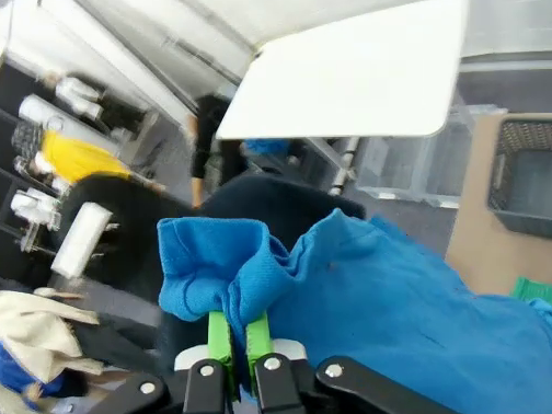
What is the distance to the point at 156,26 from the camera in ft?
9.979

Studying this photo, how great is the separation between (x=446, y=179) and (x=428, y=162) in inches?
4.97

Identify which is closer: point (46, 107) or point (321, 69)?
point (321, 69)

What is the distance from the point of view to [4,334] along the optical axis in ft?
5.598

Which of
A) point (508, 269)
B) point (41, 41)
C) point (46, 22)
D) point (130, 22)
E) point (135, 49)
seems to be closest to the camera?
point (508, 269)

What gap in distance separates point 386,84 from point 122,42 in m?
2.987

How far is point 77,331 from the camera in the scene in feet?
6.543

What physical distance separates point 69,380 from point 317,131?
2157 millimetres

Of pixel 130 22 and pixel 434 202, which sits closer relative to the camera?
pixel 434 202

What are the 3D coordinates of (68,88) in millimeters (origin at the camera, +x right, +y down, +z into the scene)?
(-3145, -1826, 5279)

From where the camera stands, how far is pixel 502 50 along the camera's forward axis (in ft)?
6.038

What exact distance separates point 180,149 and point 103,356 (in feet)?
9.440

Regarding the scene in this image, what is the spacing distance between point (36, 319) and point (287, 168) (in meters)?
1.761

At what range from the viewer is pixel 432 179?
6.322 ft

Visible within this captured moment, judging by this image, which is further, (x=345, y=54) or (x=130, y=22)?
(x=130, y=22)

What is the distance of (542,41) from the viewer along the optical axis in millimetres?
1597

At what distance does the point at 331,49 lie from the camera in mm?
1547

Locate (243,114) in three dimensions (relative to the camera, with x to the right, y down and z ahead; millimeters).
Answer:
(-148, -431, 1808)

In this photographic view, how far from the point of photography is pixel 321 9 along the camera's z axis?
7.239ft

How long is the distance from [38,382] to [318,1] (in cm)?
290.3

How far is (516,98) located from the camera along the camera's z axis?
177.2cm

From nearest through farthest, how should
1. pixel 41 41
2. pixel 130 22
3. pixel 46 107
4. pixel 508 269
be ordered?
1. pixel 508 269
2. pixel 130 22
3. pixel 41 41
4. pixel 46 107

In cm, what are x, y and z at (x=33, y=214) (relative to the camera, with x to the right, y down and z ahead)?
(-290.0, 9.0, 413.3)
